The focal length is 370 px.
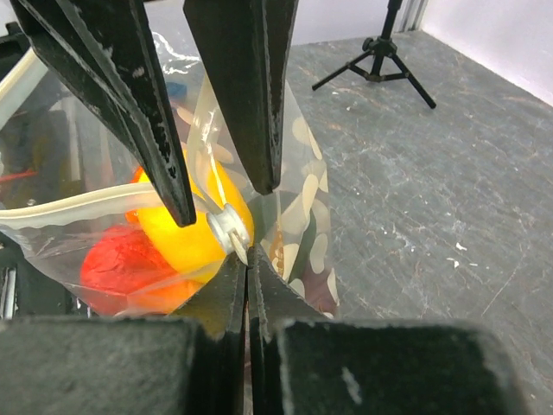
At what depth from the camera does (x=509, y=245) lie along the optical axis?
0.400 m

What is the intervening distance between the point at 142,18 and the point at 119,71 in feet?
0.040

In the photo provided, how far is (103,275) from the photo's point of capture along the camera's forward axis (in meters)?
0.198

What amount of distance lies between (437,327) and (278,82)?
89mm

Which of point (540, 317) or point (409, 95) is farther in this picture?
point (409, 95)

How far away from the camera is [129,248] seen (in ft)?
0.627

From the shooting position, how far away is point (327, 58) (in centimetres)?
68.5

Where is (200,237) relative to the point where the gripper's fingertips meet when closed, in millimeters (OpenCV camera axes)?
(-24, -3, 24)

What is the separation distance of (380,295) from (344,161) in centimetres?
19.0

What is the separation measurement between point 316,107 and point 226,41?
468 mm

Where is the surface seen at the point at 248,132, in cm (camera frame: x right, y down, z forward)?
(-0.9, -2.4, 12.0)

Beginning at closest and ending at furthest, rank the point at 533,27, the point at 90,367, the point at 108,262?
the point at 90,367 → the point at 108,262 → the point at 533,27

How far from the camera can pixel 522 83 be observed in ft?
2.193

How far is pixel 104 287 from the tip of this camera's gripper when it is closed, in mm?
103

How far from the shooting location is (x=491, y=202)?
445 millimetres

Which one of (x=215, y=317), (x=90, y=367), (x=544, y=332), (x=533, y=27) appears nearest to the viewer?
(x=90, y=367)

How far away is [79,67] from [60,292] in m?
0.268

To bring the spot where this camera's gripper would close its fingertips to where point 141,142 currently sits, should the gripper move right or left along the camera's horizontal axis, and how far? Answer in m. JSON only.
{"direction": "left", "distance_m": 0.027}

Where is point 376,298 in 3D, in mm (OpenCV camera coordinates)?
(89, 82, 341)

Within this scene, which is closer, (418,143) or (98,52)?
(98,52)

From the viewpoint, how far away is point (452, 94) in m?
0.621

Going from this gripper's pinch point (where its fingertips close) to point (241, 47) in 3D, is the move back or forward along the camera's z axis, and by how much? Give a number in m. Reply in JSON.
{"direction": "back", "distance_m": 0.044}

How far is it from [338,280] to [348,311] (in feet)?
0.103

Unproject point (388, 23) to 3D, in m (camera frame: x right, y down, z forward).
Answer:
(0.163, -0.269, 0.558)

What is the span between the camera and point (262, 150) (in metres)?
0.118

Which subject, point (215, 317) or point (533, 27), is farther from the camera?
point (533, 27)

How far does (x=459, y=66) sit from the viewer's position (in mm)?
701
